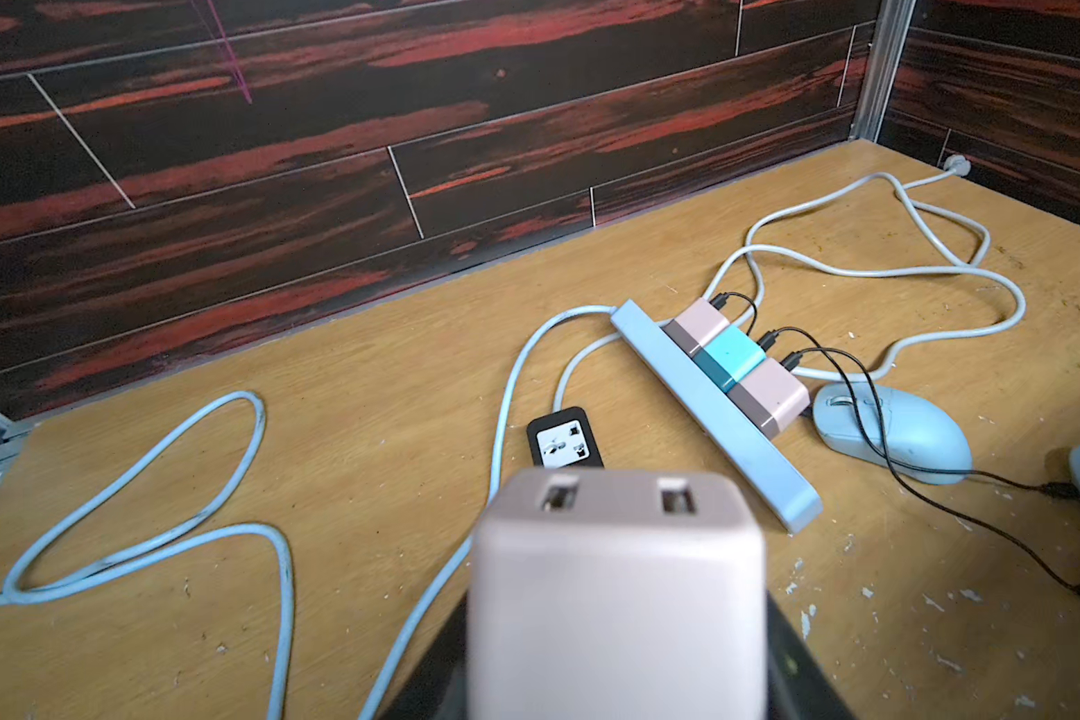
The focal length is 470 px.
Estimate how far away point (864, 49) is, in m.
0.725
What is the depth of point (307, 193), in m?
0.473
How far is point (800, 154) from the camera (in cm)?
78.6
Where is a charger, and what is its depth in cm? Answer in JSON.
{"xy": [616, 583], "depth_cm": 6.2}
